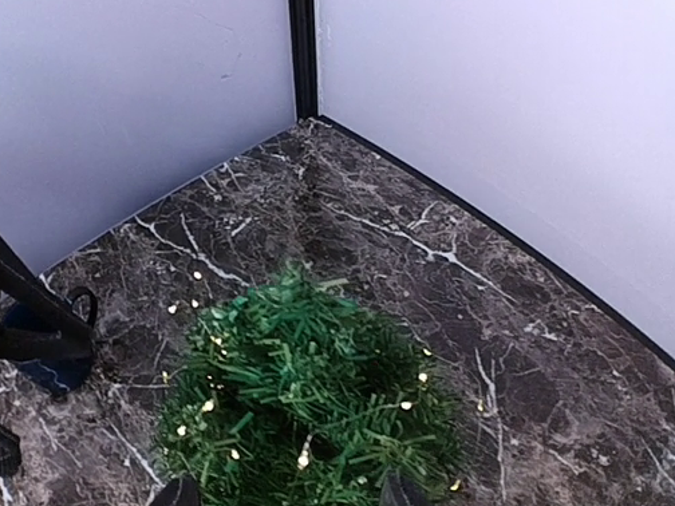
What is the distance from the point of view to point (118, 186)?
62.0 cm

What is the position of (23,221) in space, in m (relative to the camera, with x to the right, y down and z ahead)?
(-0.428, -0.047, 0.525)

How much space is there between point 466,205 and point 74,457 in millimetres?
591

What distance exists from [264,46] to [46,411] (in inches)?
23.97

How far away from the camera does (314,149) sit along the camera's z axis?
2.333ft

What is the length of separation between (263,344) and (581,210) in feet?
1.585

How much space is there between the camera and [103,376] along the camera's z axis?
1.474 ft

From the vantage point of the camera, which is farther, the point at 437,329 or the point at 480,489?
the point at 437,329

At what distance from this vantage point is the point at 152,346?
1.573 feet

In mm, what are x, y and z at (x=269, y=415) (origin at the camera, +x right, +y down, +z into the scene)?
(-27, 68, 181)

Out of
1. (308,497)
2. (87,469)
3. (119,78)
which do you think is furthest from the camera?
(119,78)

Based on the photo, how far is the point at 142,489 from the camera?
1.226ft

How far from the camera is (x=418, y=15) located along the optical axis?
0.546 metres

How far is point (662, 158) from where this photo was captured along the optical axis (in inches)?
15.94

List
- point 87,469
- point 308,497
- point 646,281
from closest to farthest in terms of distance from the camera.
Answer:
1. point 308,497
2. point 87,469
3. point 646,281

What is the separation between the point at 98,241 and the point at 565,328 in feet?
2.050

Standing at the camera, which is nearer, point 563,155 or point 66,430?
point 66,430

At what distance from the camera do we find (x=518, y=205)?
1.943 ft

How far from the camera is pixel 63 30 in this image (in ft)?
1.426

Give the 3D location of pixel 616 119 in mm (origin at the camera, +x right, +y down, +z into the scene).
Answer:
(308, -145, 427)

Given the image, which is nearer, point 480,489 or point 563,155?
point 480,489

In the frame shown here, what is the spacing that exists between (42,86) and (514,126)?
587mm

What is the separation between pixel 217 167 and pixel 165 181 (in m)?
0.088
